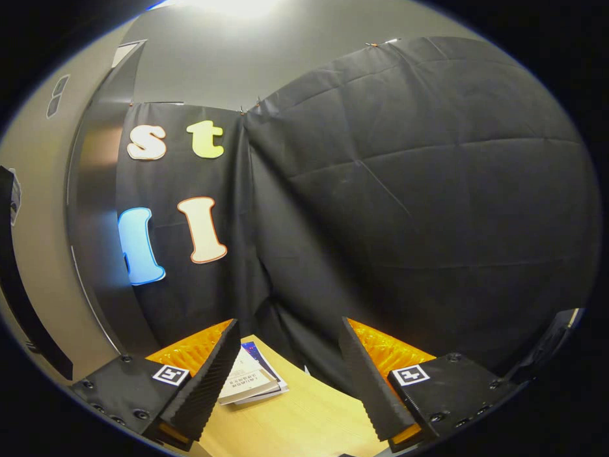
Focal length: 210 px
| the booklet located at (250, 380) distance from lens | 36.4 centimetres |
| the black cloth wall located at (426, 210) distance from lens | 47.0 centimetres |
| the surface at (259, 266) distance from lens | 93.6 centimetres |
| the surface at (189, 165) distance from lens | 80.4 centimetres |
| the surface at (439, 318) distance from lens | 45.5 centimetres |
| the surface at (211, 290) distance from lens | 77.7 centimetres |
